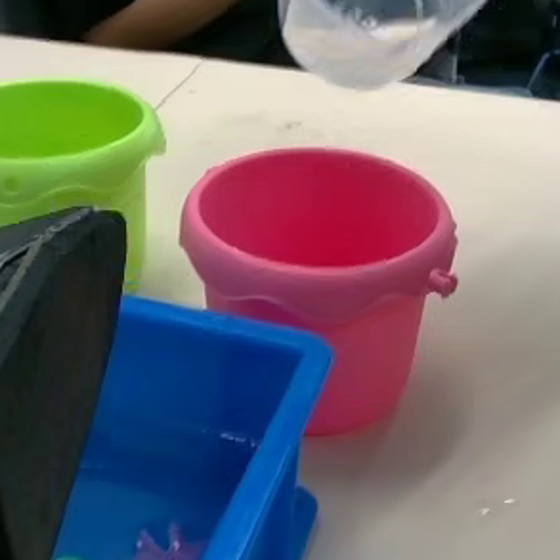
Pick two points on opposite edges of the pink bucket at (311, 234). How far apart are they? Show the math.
Physical size ≈ 12.4 cm
Opposite edges: (249, 155), (411, 361)
Size in pixels = √((411 - 249)² + (361 - 155)²) = 262 px
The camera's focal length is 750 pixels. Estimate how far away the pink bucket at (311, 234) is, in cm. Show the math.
Depth = focal length · physical size / size in pixels = 750 · 12.4 / 262 = 35.5 cm
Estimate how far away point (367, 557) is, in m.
0.281
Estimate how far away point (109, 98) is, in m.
0.440
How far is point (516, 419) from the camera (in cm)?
34.9
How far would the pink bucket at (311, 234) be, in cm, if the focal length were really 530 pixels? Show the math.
Depth = focal length · physical size / size in pixels = 530 · 12.4 / 262 = 25.1 cm
